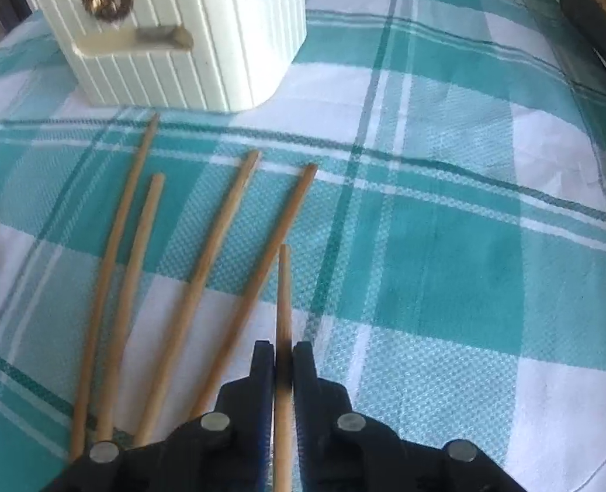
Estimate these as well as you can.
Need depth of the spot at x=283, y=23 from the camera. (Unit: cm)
19.7 centimeters, roughly.
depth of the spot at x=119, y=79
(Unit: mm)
Roughly 200 millimeters.
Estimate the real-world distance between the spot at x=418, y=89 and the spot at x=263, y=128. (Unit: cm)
Best guess: 10.9 centimeters.
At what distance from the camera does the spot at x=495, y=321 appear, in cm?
Somewhere near 14.6 centimeters.
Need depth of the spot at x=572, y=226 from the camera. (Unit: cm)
Depth: 16.7 centimeters.
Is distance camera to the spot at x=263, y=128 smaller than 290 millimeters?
yes
